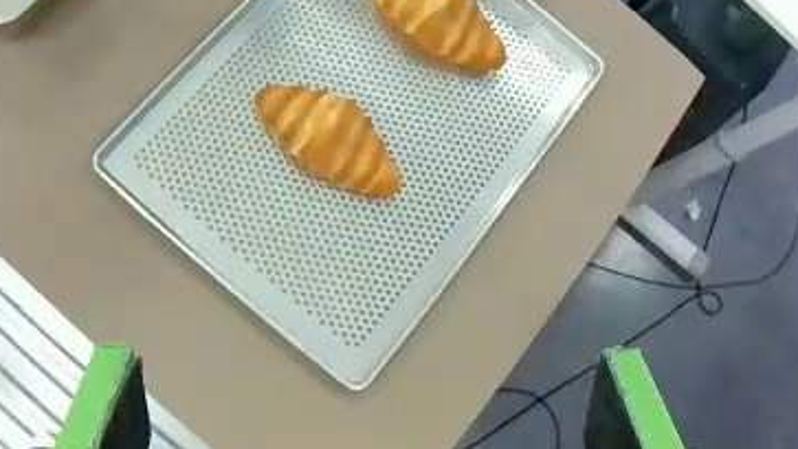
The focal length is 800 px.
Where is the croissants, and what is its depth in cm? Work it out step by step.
Location: (324, 141)
Endpoints: (256, 112), (397, 163)
Size in the image = √((397 - 256)² + (163 - 112)²) = 150 px
Real size ≈ 13.0 cm
Depth = focal length · real size / size in the image = 800 · 13.0 / 150 = 69.3 cm
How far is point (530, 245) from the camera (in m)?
0.722
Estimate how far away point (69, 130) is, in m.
0.679
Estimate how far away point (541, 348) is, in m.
1.591
